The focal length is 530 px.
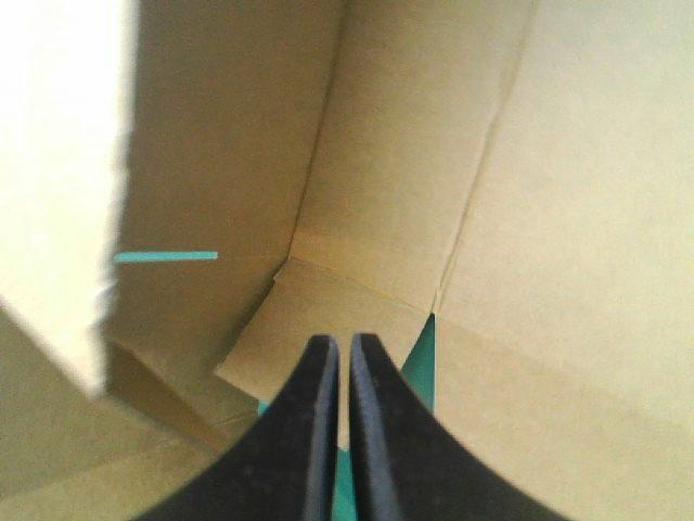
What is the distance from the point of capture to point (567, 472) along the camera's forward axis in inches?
10.49

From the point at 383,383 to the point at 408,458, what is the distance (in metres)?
0.022

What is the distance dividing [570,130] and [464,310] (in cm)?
10.8

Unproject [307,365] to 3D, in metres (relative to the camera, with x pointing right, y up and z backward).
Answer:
(-0.007, -0.024, -0.100)

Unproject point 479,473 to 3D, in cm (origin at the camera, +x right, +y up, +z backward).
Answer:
(1.7, -3.0, -6.8)

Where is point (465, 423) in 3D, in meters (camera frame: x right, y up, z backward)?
(0.065, -0.101, -0.285)

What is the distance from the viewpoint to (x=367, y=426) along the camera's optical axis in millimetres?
82

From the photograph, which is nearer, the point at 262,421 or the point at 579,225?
the point at 262,421

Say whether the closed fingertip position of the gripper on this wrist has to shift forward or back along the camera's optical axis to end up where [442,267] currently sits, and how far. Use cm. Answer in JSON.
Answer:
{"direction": "forward", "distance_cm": 17.7}

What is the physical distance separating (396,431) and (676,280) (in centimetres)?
22.7

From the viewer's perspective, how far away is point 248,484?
0.065 metres

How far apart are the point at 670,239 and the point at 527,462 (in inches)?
5.10

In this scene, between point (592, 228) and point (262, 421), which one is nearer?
point (262, 421)

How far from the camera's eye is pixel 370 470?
0.071 m

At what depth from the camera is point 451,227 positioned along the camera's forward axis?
0.973 feet

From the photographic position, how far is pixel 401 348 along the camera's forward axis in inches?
11.88

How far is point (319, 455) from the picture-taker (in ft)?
0.239

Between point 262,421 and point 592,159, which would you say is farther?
point 592,159

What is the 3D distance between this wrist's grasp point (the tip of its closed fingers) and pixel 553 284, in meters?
0.187

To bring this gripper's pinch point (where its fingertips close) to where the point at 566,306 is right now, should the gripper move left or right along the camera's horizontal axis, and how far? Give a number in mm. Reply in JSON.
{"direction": "right", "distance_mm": 111}

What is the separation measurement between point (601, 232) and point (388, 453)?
0.755 feet

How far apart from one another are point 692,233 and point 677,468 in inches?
4.29

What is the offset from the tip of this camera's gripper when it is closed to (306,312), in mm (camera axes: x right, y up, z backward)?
(-24, -16, -205)

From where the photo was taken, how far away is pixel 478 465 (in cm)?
7.0

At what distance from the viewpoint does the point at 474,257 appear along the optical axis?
291 millimetres
